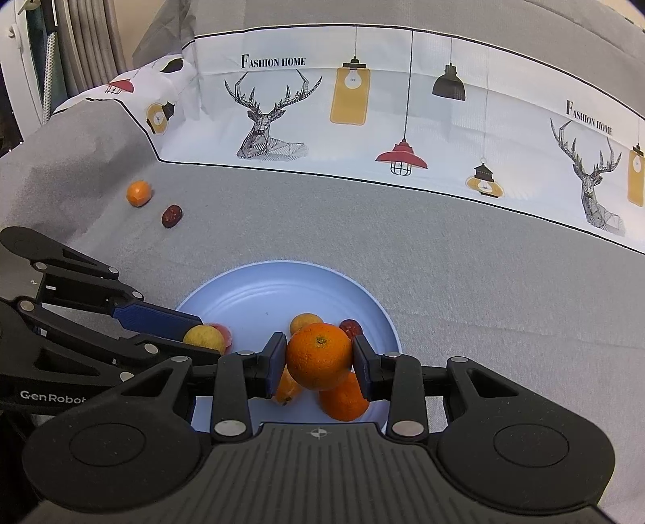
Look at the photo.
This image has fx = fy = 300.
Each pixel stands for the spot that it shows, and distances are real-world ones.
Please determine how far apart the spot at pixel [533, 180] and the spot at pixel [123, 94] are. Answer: About 72.5 cm.
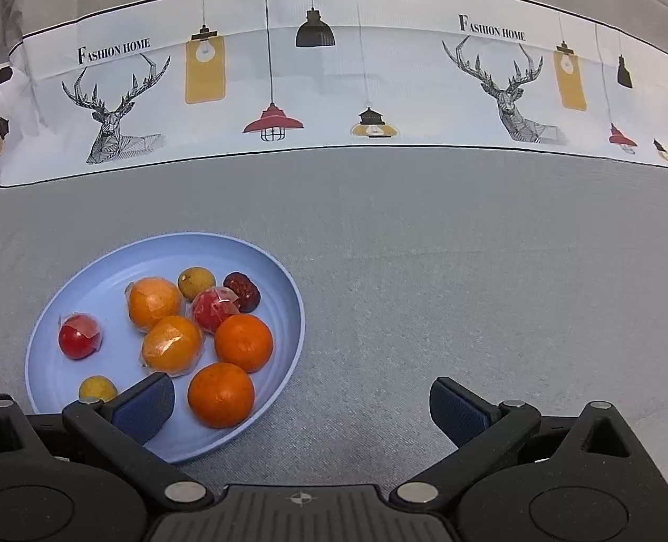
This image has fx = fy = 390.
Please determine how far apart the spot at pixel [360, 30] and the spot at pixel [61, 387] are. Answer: About 58.3 cm.
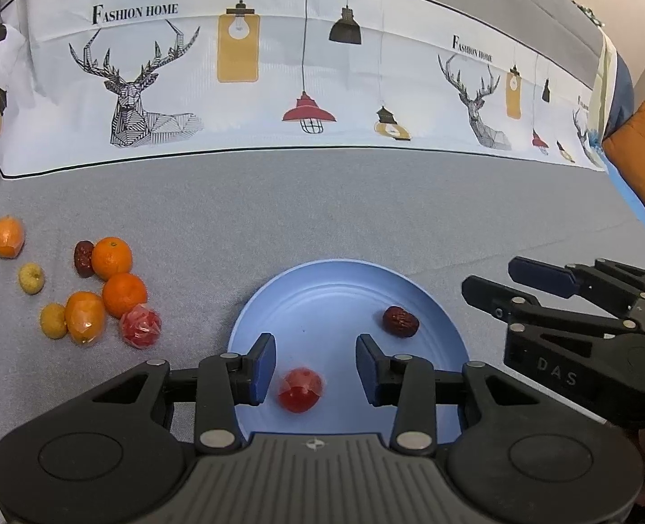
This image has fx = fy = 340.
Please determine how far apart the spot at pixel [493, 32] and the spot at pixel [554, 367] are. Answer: About 73.1 cm.
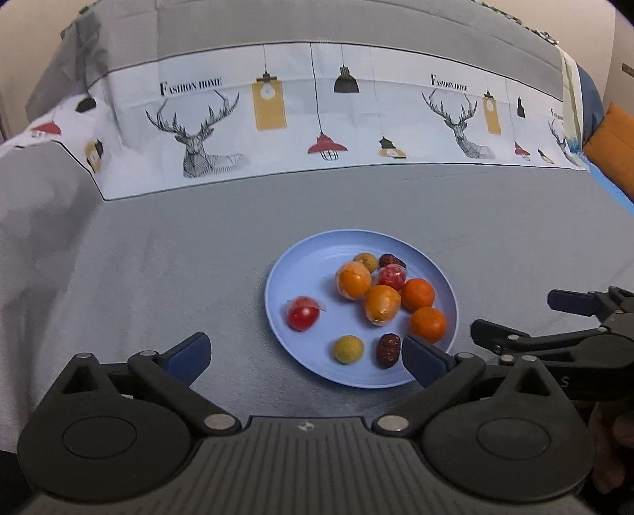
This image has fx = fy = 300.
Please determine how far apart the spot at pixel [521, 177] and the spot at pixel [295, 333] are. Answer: About 67.7 cm.
